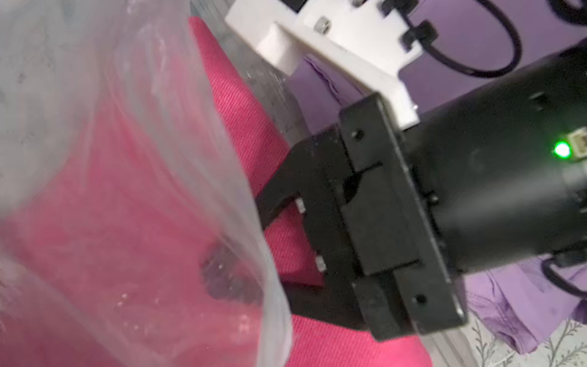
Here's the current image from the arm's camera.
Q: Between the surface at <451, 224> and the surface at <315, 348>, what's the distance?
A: 8 cm
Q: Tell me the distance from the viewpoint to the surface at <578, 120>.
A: 12 cm
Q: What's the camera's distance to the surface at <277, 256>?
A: 17 cm
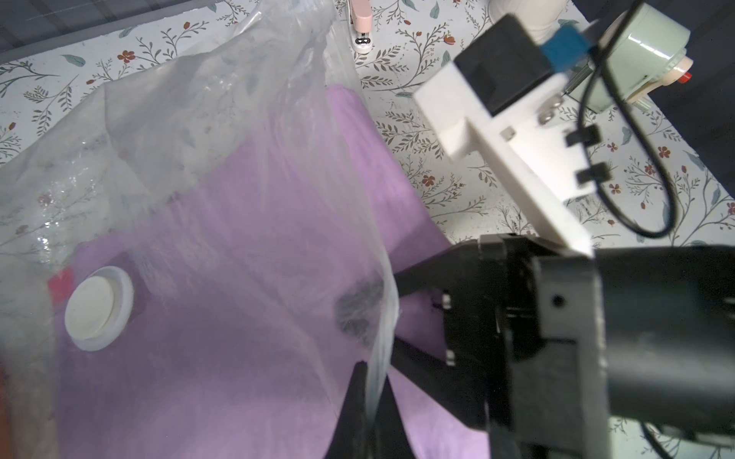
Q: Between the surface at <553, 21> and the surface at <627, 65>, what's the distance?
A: 12 cm
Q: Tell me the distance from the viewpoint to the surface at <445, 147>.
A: 11 cm
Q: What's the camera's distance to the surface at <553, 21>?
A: 34 cm
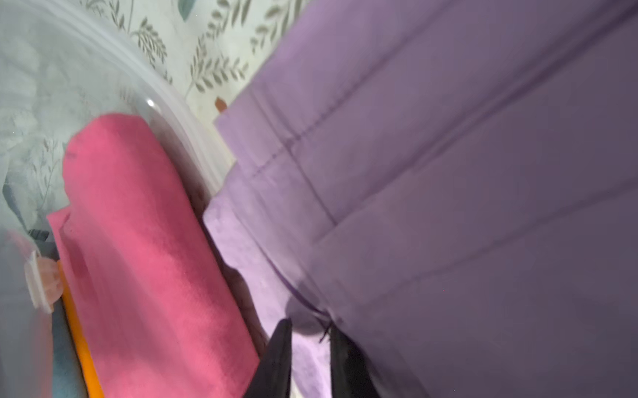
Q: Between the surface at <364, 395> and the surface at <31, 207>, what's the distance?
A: 65 cm
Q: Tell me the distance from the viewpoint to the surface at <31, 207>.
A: 43 cm
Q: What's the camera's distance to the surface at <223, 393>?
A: 12 cm
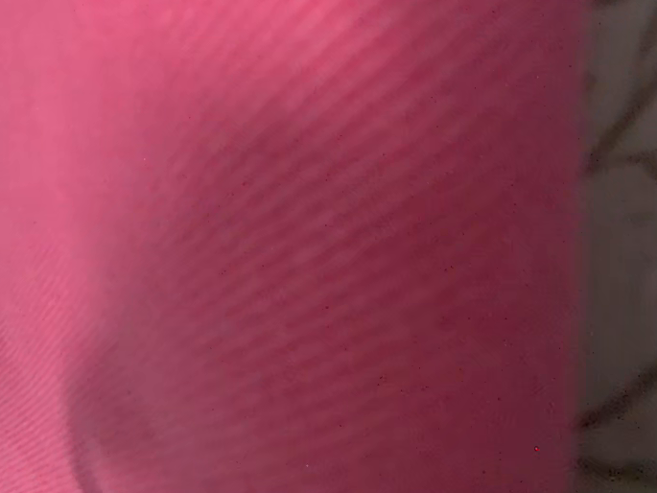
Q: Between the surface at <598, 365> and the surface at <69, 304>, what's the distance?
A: 7 cm
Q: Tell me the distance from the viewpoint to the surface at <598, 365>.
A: 8 cm
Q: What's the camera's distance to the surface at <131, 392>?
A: 9 cm
